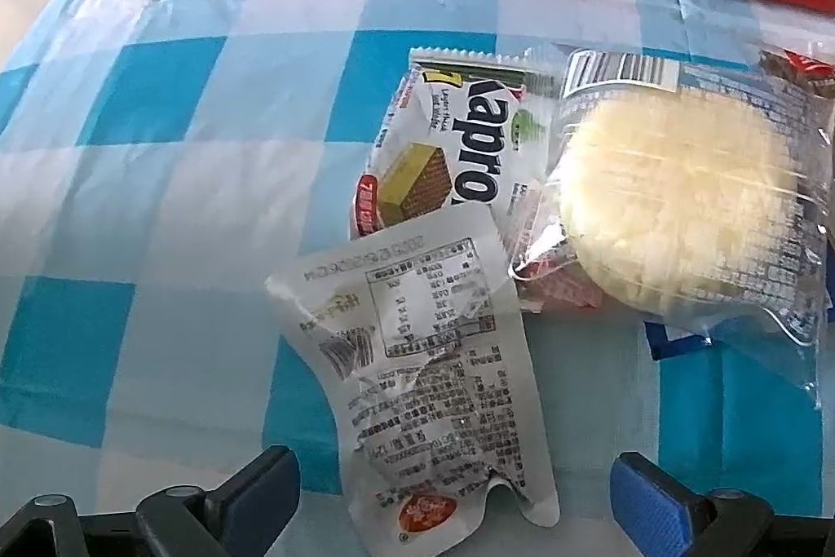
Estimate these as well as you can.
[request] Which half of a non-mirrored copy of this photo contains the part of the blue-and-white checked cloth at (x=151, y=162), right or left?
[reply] Left
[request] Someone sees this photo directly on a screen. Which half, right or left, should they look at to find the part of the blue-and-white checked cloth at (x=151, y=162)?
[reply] Left
